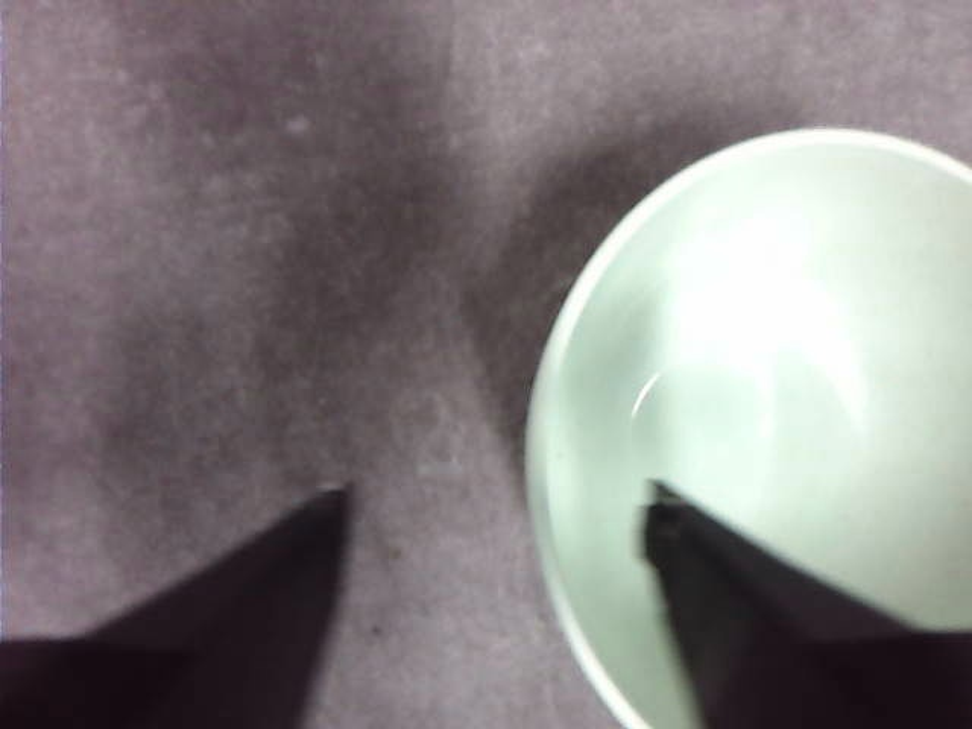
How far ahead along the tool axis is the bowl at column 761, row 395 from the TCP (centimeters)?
roughly 6.3 cm
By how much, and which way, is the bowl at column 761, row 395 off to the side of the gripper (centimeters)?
right 7.4 cm
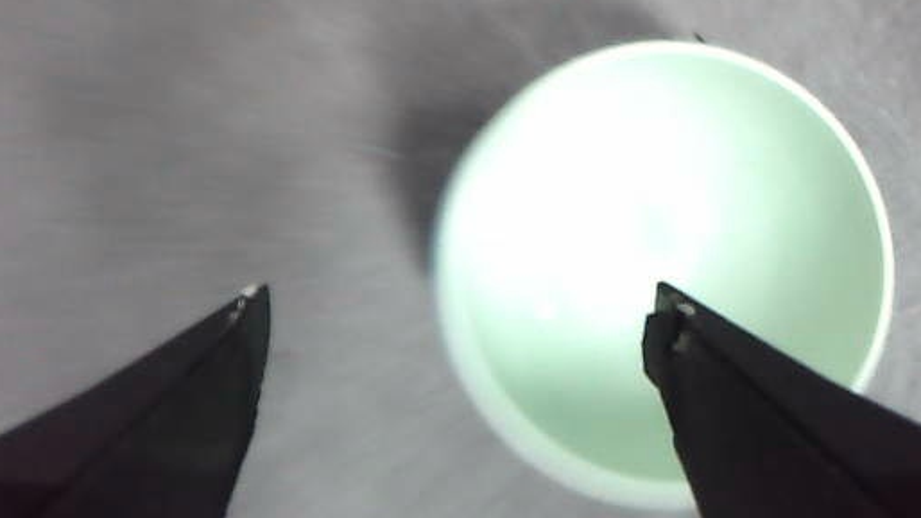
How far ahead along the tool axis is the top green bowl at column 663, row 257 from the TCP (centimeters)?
roughly 18.1 cm
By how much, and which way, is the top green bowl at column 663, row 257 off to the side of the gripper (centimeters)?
right 8.3 cm
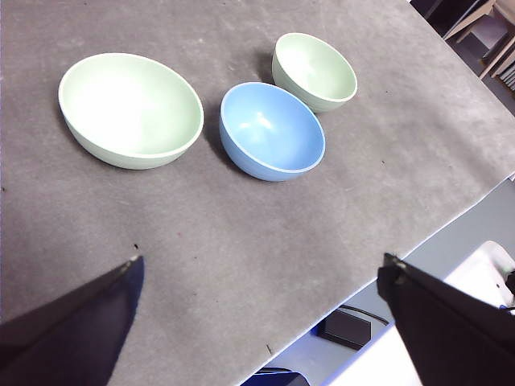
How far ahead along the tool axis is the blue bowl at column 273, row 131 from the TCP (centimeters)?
roughly 37.7 cm
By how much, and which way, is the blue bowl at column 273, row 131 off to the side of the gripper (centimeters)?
right 1.3 cm
